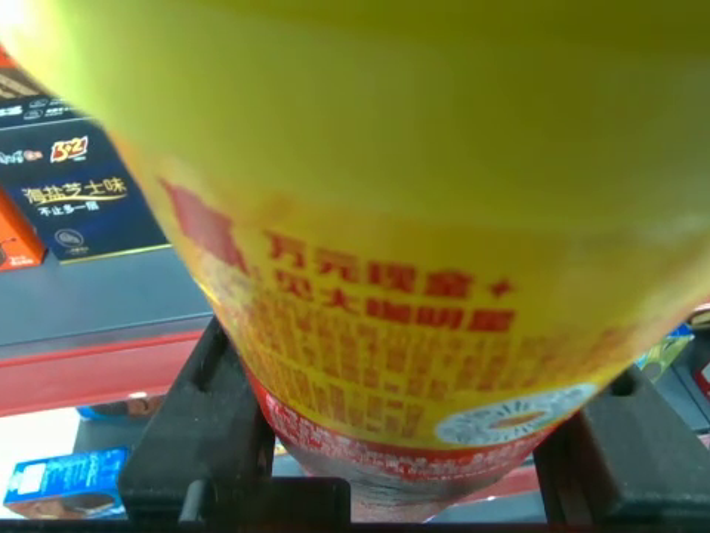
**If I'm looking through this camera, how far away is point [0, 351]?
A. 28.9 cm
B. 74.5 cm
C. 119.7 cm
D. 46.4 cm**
A.

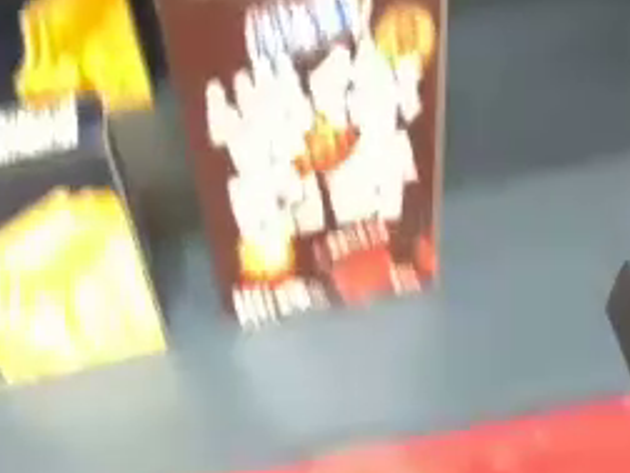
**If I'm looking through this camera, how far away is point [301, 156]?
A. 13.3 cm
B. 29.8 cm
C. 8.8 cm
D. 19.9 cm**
B.

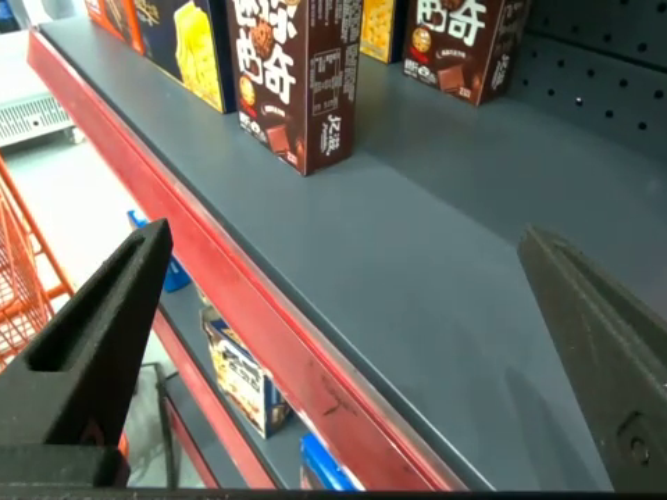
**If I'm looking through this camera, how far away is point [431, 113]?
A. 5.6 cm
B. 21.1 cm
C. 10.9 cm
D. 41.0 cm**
D.

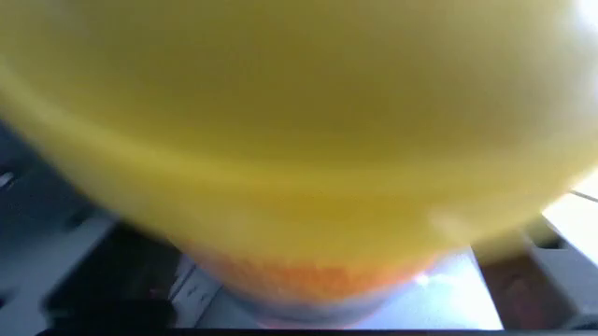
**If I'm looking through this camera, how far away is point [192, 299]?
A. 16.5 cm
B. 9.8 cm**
A.

